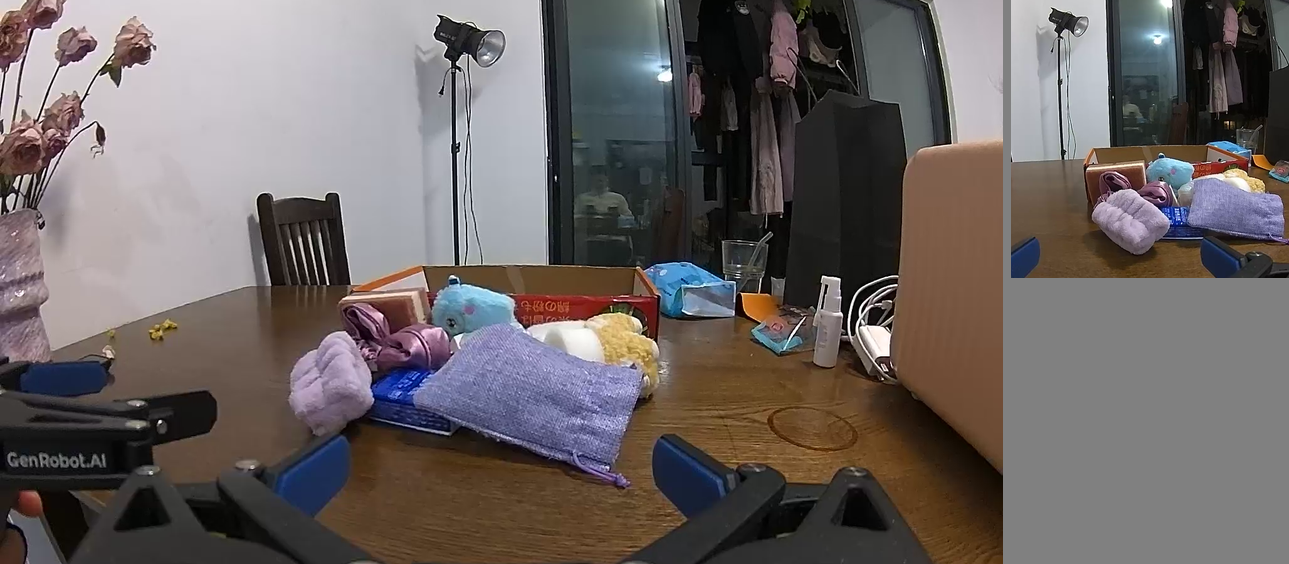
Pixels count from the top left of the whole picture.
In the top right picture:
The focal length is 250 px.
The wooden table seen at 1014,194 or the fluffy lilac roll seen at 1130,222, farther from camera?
The wooden table
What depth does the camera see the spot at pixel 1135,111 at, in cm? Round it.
226 cm
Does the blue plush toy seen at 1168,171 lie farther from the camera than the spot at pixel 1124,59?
No
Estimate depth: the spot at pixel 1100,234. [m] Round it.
0.32 m
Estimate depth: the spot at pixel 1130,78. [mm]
2211 mm
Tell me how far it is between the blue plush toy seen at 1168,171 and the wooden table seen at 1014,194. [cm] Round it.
33 cm
